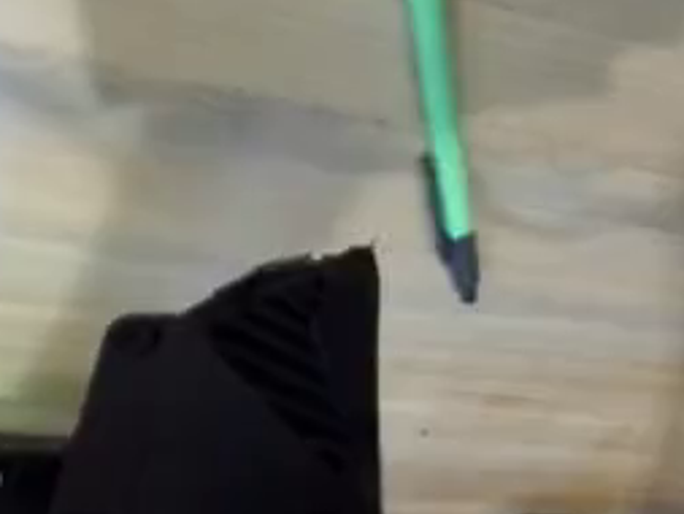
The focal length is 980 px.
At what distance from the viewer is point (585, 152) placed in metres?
0.345

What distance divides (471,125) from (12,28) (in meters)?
0.147

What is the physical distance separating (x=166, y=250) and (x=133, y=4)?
86 mm

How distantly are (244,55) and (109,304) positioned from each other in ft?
0.331

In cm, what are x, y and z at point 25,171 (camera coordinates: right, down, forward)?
(-9.6, -2.6, 30.4)

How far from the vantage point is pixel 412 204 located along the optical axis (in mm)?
341

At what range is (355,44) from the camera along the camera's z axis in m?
0.302

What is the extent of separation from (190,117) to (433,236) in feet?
0.325

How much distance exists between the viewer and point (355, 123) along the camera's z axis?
31.8cm

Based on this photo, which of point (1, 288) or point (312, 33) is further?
point (1, 288)

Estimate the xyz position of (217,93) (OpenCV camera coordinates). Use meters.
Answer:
(-0.038, -0.050, 0.302)

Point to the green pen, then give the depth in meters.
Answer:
[436, 109], 0.315 meters

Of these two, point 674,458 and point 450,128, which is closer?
point 450,128

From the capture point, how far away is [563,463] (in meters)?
0.441

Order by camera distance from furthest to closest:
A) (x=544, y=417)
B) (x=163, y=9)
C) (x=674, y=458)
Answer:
(x=674, y=458)
(x=544, y=417)
(x=163, y=9)

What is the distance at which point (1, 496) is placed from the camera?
35.4 centimetres

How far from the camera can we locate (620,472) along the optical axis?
45.2 cm

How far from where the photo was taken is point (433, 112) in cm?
31.6
